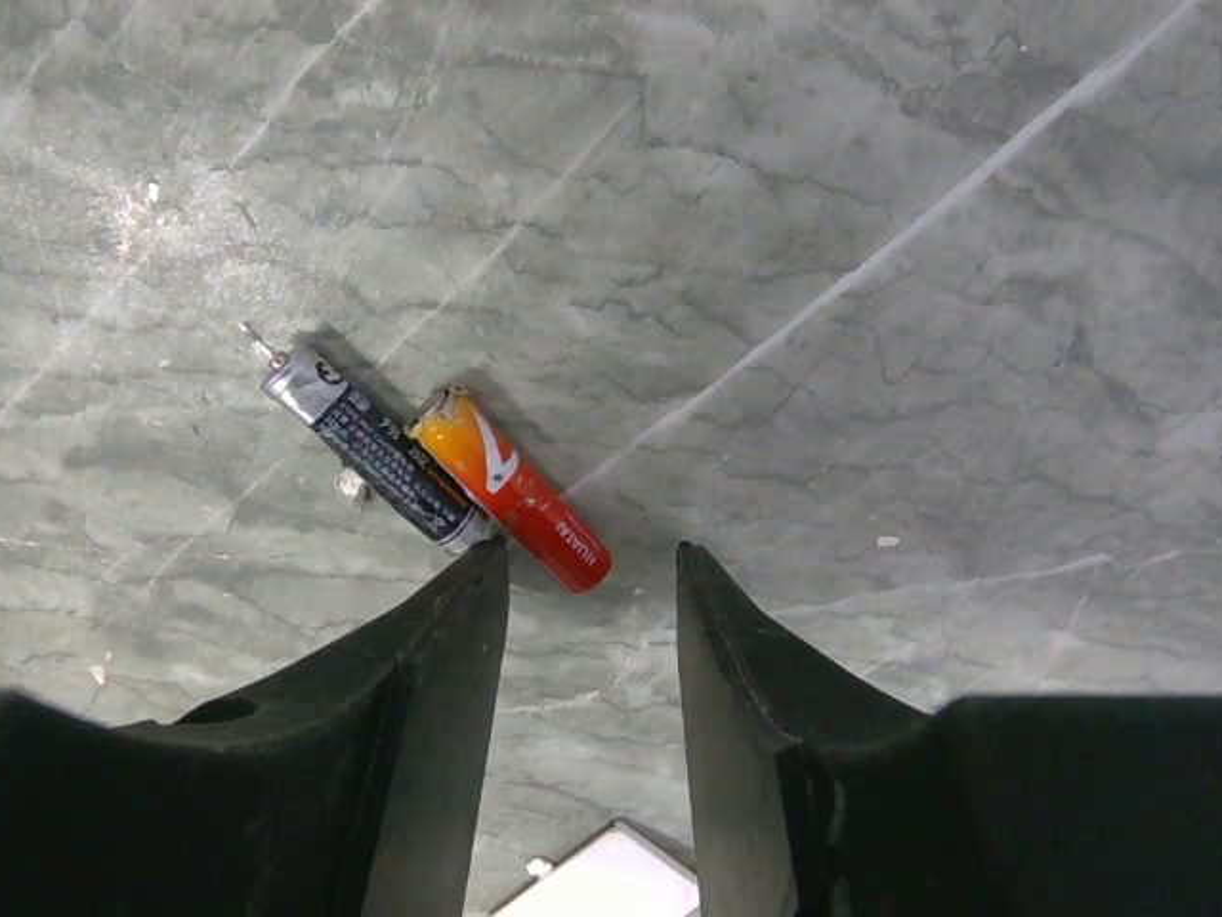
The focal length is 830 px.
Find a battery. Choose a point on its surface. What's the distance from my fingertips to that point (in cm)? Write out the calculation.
Where the fingertips would meet: at (588, 559), depth ≈ 14.9 cm
Battery: at (466, 444), depth ≈ 13.1 cm
Forward = object depth - fingertip depth = 13.1 - 14.9 = -1.8 cm
Right of the fingertips ≈ -1.8 cm
Down from the fingertips ≈ -2.0 cm
Straight-line distance = √(forward² + right² + down²) = √((-1.8)² + (-1.8)² + (-2.0)²) = 3.2 cm
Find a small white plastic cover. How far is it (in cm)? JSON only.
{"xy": [619, 879], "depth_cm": 19.7}
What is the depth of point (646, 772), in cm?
18.5
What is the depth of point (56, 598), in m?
0.150
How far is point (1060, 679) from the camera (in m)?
0.181
